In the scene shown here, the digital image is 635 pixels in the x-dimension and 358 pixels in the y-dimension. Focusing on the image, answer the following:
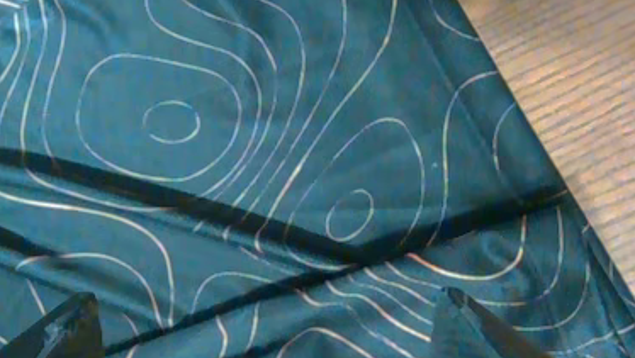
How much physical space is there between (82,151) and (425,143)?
167mm

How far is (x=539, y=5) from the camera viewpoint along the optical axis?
0.223 m

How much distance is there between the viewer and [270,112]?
0.812ft

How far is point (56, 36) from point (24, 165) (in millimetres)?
70

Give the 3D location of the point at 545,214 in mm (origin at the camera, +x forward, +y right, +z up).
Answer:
(222, 87, -13)

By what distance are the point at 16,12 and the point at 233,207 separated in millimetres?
158

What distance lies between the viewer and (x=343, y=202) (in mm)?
243

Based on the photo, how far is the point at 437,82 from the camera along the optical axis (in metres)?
0.231

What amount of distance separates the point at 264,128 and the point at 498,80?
0.100 meters

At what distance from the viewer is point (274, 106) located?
247 mm

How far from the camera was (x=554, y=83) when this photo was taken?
22.4cm

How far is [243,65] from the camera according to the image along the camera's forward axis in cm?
24.8

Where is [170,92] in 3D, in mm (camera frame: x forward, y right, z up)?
(257, -71, 42)

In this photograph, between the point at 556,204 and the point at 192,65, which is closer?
the point at 556,204

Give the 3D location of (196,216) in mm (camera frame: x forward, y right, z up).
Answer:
(258, -58, -17)

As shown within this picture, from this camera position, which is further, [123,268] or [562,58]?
[123,268]

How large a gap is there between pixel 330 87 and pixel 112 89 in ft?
0.360

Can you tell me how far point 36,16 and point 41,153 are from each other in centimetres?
7.2

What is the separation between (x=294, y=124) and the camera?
9.67 inches

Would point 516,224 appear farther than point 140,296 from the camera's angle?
No

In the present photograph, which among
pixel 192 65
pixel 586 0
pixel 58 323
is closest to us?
pixel 58 323

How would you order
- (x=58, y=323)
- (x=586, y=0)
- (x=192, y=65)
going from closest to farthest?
(x=58, y=323), (x=586, y=0), (x=192, y=65)

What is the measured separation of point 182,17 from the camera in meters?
0.253
